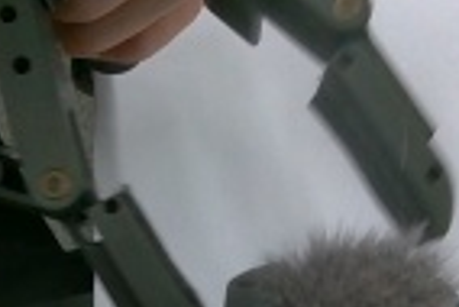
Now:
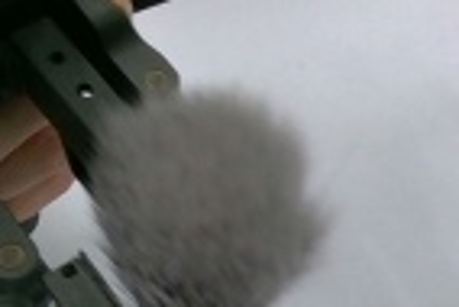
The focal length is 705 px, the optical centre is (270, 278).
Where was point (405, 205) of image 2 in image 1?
out of view
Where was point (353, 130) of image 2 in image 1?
out of view
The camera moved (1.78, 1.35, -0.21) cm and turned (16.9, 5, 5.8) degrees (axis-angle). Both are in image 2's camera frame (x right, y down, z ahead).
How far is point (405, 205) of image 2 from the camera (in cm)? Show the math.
Match in image 1: out of view, so can't triangulate
Depth ≈ 29.5 cm
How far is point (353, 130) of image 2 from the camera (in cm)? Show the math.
Match in image 1: out of view, so can't triangulate
Depth ≈ 33.5 cm
